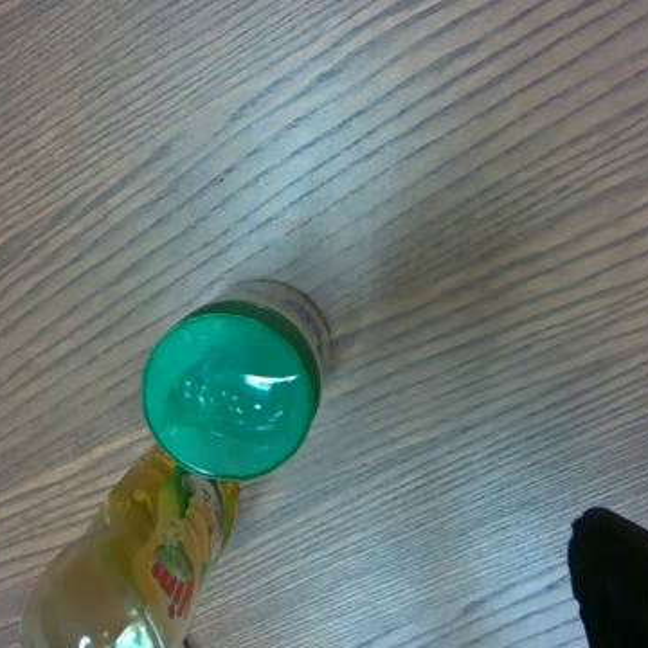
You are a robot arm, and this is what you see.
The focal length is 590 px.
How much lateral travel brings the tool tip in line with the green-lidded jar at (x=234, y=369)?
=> left 2.1 centimeters
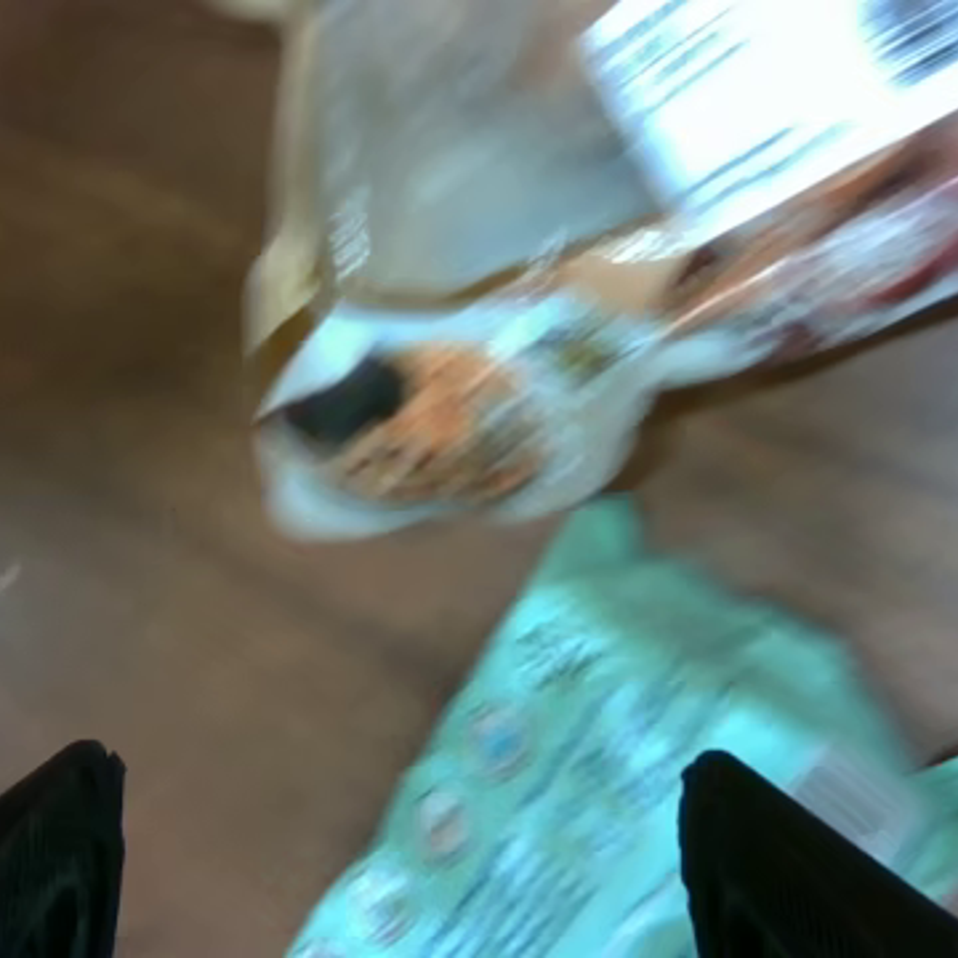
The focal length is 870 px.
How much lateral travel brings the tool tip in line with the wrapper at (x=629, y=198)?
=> right 3.0 centimeters
